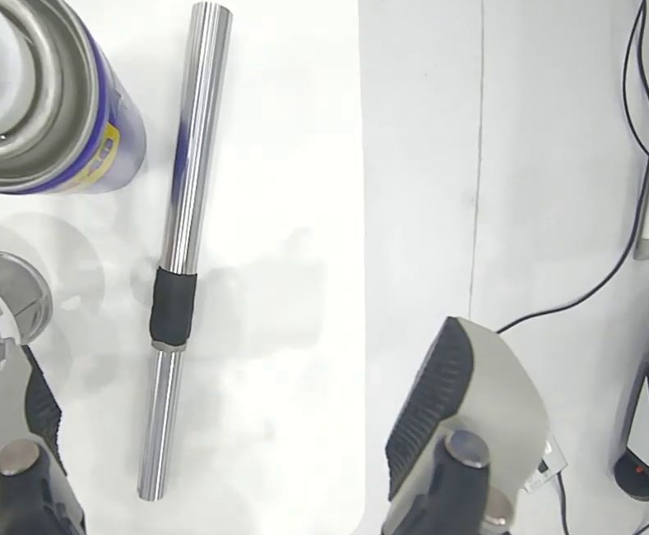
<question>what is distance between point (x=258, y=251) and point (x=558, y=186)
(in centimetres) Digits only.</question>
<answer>101.5</answer>
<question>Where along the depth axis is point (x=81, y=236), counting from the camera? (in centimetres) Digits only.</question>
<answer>16.6</answer>
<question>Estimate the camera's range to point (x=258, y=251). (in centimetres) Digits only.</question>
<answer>19.3</answer>
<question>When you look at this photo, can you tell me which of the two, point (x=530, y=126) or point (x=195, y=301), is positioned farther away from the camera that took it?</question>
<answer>point (x=530, y=126)</answer>
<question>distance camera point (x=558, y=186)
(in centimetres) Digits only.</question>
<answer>101.7</answer>
